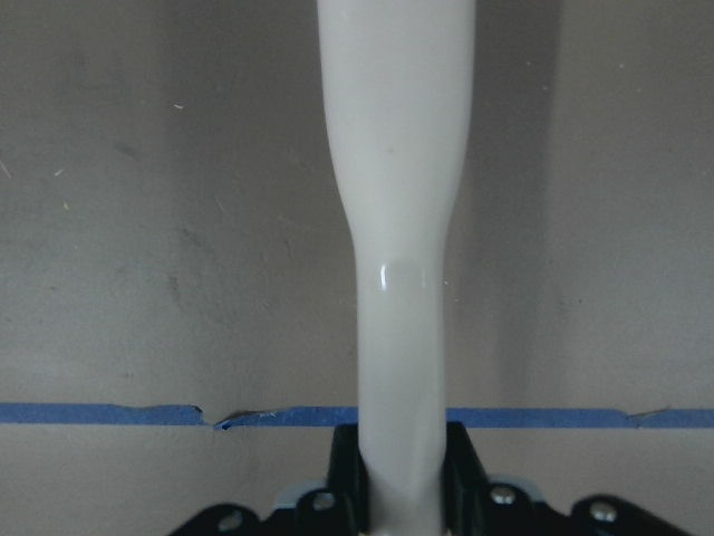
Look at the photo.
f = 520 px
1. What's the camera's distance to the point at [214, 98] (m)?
0.20 m, roughly.
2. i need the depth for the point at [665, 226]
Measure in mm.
The camera is 214 mm from the point at [665, 226].
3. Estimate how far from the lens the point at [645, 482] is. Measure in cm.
Somewhere near 24 cm.
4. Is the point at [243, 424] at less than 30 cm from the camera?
yes
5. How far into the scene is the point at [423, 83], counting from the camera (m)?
I'd say 0.13 m.
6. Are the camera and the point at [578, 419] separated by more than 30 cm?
no
